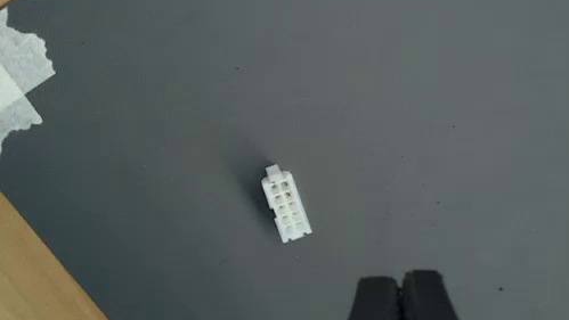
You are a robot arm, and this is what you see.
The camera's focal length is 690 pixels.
Question: Could you tell me the width of the white terminal at (286, 202)? [centimeters]
Answer: 1.2 centimeters

Question: Give an estimate of the overall length of the white terminal at (286, 202). [centimeters]
Answer: 3.2 centimeters

